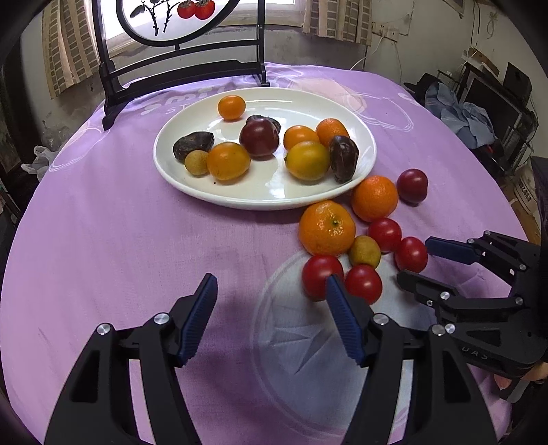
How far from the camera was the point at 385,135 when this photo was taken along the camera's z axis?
0.279 meters

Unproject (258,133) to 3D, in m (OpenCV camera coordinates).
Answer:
(-0.013, -0.091, 0.194)

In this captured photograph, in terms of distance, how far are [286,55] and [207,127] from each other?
2.974 ft

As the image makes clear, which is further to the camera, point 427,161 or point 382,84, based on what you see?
point 382,84

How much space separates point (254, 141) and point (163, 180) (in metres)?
0.108

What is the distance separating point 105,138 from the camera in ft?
0.885

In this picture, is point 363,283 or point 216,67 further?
point 216,67

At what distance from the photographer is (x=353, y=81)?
40.3cm

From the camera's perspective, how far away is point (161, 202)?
7.50 inches

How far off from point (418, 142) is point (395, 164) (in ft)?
0.366

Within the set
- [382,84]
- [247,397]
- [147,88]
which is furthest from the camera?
[382,84]

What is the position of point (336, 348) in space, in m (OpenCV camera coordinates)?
(0.046, 0.086, 0.124)

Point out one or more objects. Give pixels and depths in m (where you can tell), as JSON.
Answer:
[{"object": "white plate", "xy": [267, 195]}, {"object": "round painted panel", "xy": [171, 17]}, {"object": "dark red plum", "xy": [412, 186], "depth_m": 0.184}]

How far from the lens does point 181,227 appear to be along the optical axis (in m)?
0.175

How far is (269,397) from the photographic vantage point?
104 millimetres

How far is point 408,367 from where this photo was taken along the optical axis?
109mm

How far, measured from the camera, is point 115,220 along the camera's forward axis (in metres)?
0.176

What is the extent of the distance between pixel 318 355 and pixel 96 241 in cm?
22.6
